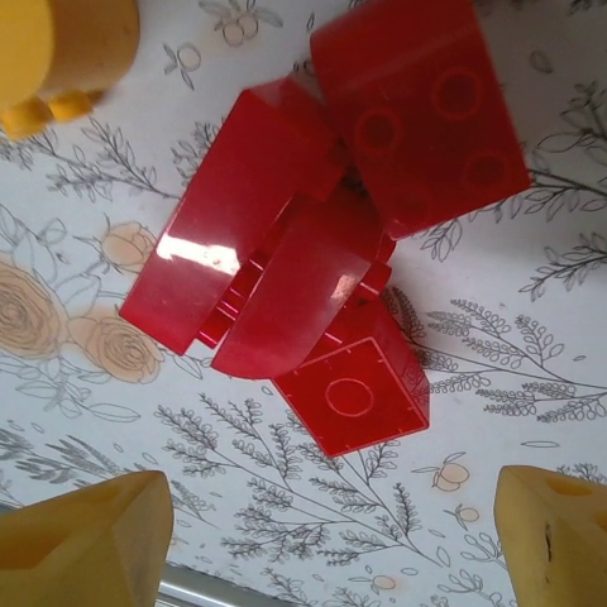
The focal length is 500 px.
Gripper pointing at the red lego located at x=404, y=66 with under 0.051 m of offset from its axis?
no
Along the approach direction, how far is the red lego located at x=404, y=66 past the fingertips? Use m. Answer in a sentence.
In the gripper's forward direction, the gap from the tips to the red lego located at x=404, y=66 measures 0.035 m.
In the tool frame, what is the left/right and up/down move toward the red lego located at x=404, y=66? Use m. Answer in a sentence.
The in-plane displacement from the gripper axis to the red lego located at x=404, y=66 amounts to 0.014 m to the right and 0.073 m up.
